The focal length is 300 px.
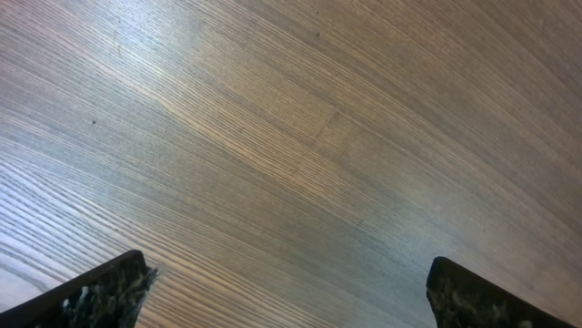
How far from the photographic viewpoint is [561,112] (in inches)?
14.69

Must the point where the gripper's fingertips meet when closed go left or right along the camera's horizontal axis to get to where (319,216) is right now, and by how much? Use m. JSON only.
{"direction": "right", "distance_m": 0.034}

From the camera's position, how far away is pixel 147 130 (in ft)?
1.005

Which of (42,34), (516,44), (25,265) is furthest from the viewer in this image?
(516,44)

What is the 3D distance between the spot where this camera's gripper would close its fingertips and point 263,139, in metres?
0.240

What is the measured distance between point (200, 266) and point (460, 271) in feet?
1.030

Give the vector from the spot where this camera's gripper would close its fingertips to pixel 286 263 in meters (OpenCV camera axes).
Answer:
(-0.005, 0.085, 0.260)

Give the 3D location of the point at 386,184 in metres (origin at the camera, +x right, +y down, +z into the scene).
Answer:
(0.115, 0.024, 0.356)

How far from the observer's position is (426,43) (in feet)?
1.091

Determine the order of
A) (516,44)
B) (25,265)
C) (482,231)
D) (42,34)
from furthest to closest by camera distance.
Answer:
(482,231) → (516,44) → (25,265) → (42,34)

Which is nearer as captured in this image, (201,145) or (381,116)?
(201,145)

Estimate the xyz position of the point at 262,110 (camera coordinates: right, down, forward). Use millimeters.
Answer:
(-32, -58, 320)

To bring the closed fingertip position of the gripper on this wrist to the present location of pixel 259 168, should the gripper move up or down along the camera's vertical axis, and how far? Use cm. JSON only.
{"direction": "up", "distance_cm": 3.0}

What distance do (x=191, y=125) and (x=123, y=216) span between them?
0.124 m

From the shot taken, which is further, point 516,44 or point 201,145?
point 516,44

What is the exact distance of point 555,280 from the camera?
421 millimetres

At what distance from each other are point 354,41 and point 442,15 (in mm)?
108

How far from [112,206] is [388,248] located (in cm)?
32.6

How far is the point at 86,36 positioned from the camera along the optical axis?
11.16 inches

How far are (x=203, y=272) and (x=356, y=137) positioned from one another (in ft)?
0.780

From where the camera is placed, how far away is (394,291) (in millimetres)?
384

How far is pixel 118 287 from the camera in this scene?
0.080 metres

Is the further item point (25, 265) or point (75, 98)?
point (25, 265)

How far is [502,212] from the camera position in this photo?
0.387 m

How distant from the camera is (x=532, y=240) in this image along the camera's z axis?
0.403m

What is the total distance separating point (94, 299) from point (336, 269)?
32.9 cm

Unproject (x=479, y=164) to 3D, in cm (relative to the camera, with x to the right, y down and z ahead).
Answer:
(23.7, 0.0, 37.0)
